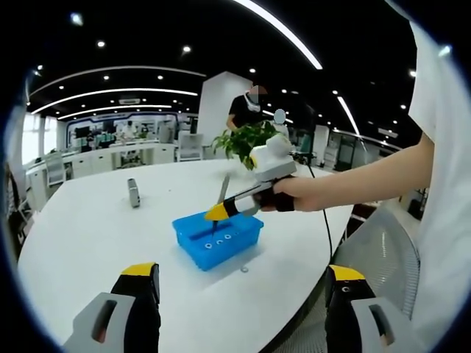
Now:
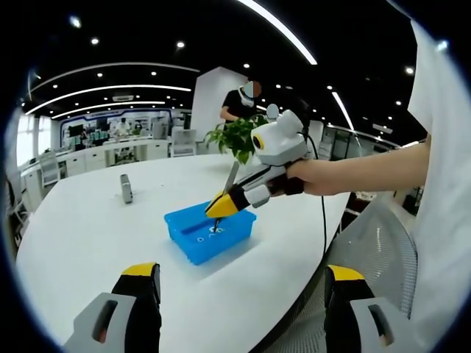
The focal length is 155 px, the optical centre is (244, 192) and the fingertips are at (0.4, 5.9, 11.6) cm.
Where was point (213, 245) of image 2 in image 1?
[221, 251]
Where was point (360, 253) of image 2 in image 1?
[365, 259]
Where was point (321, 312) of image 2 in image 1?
[325, 317]
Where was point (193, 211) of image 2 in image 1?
[201, 217]
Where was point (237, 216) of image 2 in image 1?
[243, 223]
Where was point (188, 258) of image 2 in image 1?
[196, 264]
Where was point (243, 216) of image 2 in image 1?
[250, 223]
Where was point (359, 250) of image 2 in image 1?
[364, 256]
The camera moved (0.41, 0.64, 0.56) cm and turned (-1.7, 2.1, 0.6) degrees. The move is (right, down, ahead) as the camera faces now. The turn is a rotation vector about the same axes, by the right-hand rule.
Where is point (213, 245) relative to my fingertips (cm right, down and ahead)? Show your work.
In image 1: (221, 251)
Lens distortion: small
Without the rotation = (221, 251) rotated by (1.7, -2.1, -0.6) degrees = (216, 246)
Disparity in x = 216 - 213 = 3 px, too small to triangulate
Depth by eye ≈ 26.0 cm
Right of the camera ≈ -5.4 cm
Down from the camera ≈ 9.4 cm
Offset = (right, down, depth) - fingertips = (-5.4, 9.4, 26.0) - (0.4, 5.9, 11.6) = (-5.8, 3.5, 14.4) cm
Between the fingers? no
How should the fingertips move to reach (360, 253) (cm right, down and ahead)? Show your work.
In image 1: (365, 259)
Lens distortion: too large to triangulate
Depth by eye ≈ 22.1 cm
Right of the camera ≈ 22.5 cm
Down from the camera ≈ 11.9 cm
Offset = (right, down, depth) - fingertips = (22.5, 11.9, 22.1) - (0.4, 5.9, 11.6) = (22.1, 6.0, 10.5) cm
Between the fingers? no
